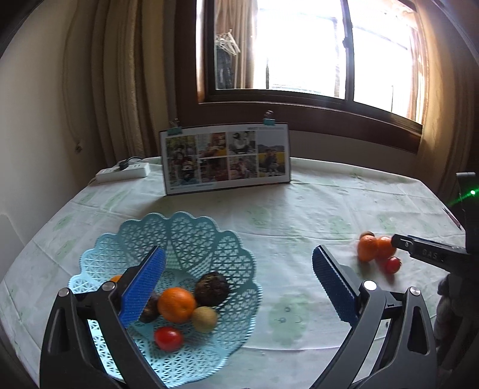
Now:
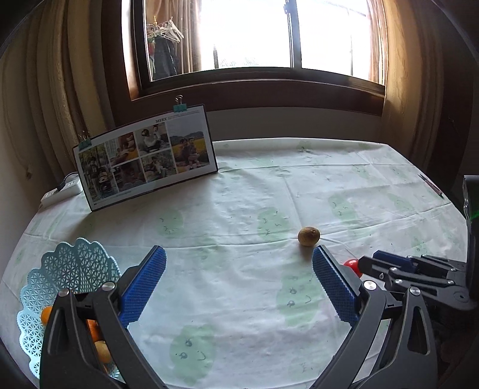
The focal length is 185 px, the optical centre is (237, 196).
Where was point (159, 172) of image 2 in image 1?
[243, 173]
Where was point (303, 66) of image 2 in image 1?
[354, 99]
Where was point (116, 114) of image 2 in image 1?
[180, 113]
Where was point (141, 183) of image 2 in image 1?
[224, 179]
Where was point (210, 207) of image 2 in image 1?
[291, 209]
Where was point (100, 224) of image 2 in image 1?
[180, 208]
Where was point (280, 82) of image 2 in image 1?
[336, 113]
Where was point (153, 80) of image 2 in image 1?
[218, 88]
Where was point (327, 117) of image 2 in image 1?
[371, 150]
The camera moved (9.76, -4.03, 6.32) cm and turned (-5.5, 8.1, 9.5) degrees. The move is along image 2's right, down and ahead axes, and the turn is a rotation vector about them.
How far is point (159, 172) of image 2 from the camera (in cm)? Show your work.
Match in image 1: (243, 173)
Lens distortion: too large to triangulate
Depth ≈ 34.2 cm
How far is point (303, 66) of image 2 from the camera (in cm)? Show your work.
Match in image 1: (354, 99)
Lens distortion: too large to triangulate
Depth ≈ 66.4 cm
